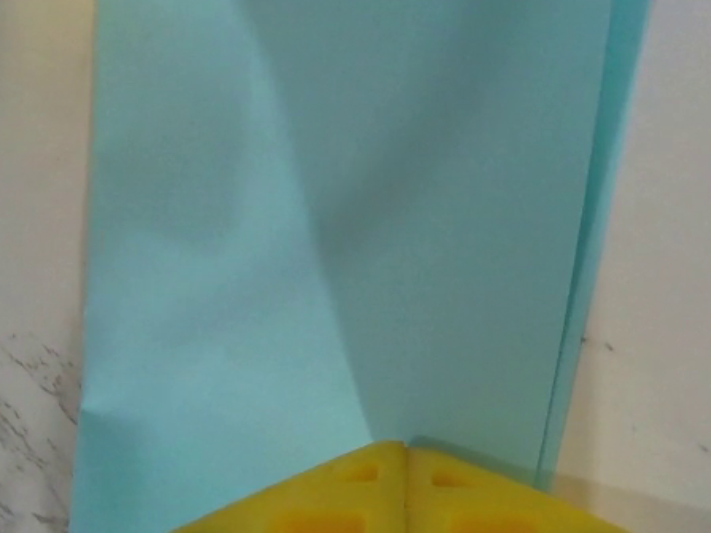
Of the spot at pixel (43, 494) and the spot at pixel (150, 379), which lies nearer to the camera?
the spot at pixel (150, 379)
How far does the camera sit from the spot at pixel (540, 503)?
7.2cm
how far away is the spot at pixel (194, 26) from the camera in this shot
10.5cm
